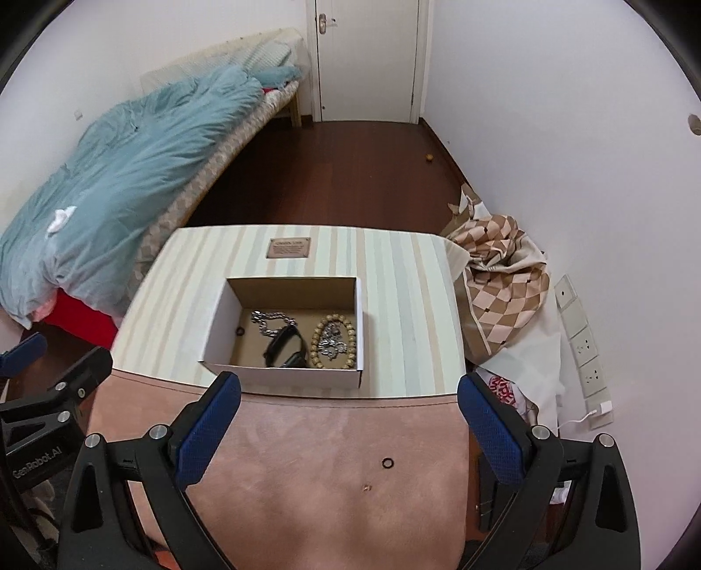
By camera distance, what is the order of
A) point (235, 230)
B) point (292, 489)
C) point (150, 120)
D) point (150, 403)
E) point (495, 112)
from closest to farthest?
point (292, 489), point (150, 403), point (235, 230), point (495, 112), point (150, 120)

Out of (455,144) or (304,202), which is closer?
(304,202)

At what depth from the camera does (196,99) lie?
41.13 inches

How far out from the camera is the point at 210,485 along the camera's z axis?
0.239 metres

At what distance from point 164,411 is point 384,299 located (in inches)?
14.31

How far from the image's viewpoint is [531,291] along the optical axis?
626 millimetres

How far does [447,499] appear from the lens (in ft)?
0.765

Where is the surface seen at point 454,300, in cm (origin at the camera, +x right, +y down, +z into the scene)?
(16.5, 0.3, 39.8)

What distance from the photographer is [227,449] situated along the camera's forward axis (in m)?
0.269

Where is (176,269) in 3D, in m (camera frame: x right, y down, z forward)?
(-0.325, -0.053, 0.436)

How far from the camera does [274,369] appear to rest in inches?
10.27

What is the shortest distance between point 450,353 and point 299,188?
1278 mm

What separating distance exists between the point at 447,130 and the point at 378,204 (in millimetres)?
847

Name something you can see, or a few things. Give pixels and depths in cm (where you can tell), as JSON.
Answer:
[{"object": "glossy black band", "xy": [285, 347]}, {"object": "box", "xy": [281, 375], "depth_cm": 27.7}, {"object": "shiny metal chain", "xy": [264, 317]}, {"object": "pink mat", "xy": [307, 474], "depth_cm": 25.8}]

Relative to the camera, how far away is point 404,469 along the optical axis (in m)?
0.260

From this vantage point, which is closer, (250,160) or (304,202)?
(304,202)

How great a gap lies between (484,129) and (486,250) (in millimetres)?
752

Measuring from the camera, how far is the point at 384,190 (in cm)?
134.0
